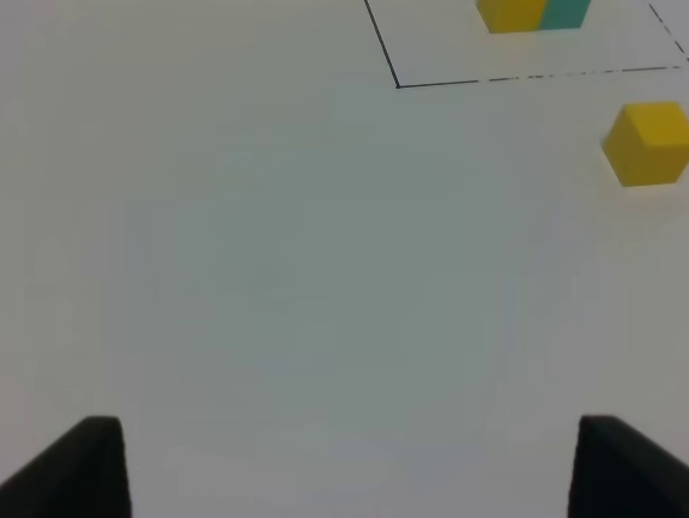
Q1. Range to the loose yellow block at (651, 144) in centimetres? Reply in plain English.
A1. The distance between the camera and the loose yellow block at (651, 144) comes out to 45 cm.

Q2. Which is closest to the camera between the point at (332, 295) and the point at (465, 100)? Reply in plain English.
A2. Depth-wise, of the point at (332, 295) and the point at (465, 100), the nearer is the point at (332, 295).

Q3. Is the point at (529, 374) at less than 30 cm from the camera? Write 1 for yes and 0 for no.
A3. 0

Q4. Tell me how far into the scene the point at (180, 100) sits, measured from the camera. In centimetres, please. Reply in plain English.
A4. The point at (180, 100) sits 49 cm from the camera.

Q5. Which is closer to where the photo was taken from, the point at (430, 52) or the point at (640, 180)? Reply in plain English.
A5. Depth-wise, of the point at (430, 52) and the point at (640, 180), the nearer is the point at (640, 180).

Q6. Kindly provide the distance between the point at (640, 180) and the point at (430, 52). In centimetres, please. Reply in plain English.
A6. In the real scene, the point at (640, 180) and the point at (430, 52) are separated by 18 cm, point to point.

